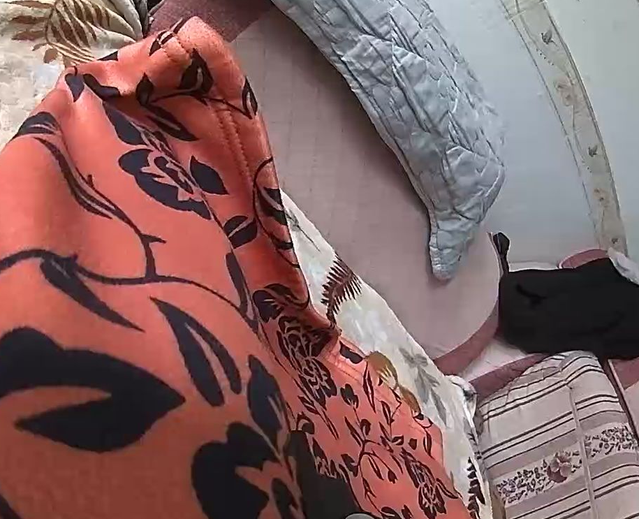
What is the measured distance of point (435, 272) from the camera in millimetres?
638

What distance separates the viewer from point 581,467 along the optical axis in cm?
60.2

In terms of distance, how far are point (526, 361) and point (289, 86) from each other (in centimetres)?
70.4

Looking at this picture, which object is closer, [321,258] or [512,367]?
[321,258]

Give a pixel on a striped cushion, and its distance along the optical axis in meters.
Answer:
[576, 482], 0.592 meters

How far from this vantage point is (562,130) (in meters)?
0.847

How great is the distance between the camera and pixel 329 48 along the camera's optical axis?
43.9cm

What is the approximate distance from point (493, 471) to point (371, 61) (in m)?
0.755

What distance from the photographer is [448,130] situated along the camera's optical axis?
1.633 ft

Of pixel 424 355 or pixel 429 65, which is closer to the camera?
pixel 429 65

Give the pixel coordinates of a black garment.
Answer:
(583,307)

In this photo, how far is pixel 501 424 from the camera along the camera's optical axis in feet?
2.593

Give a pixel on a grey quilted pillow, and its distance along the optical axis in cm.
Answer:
(353, 14), 40.5 cm

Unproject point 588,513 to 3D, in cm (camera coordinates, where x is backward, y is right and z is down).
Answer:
(-53.6, 49.1, 39.5)

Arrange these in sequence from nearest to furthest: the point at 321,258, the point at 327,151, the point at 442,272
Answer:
1. the point at 321,258
2. the point at 327,151
3. the point at 442,272

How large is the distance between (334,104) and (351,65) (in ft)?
0.244

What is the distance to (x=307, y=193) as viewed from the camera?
0.564m

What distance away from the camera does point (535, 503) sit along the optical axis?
24.62 inches

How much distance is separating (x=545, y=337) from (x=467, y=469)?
1.158 ft

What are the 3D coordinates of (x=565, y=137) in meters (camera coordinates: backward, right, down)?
(-0.859, 0.581, -0.303)
